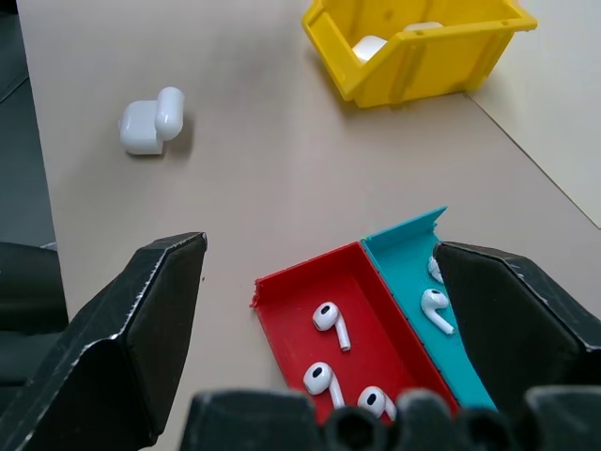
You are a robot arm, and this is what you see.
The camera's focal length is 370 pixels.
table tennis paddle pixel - No table tennis paddle in view
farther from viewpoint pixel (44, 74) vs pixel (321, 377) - Pixel (44, 74)
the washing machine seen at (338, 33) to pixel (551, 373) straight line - Not in this picture
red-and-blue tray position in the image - (381, 311)
